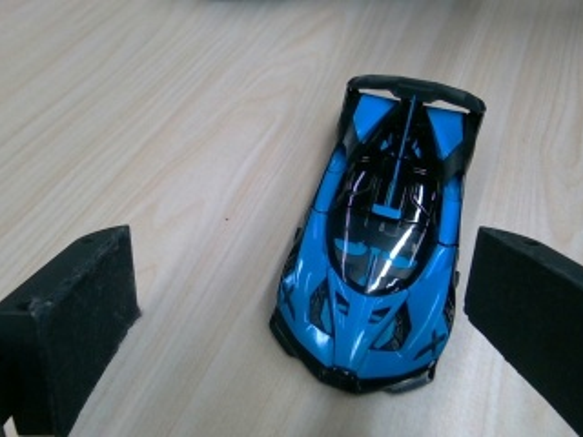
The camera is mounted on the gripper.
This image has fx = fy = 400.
Depth of pixel column 239, row 108 from the viewer?

~10 inches

Please verify whether the lens is less than 20 inches from pixel column 339, row 59.

yes

Camera-to-pixel column 31, row 416 range?

~2 inches

Please report the distance between the lens and pixel column 443, row 246.

~6 inches

am i right that pixel column 265, row 365 is further from camera than pixel column 407, row 137

no

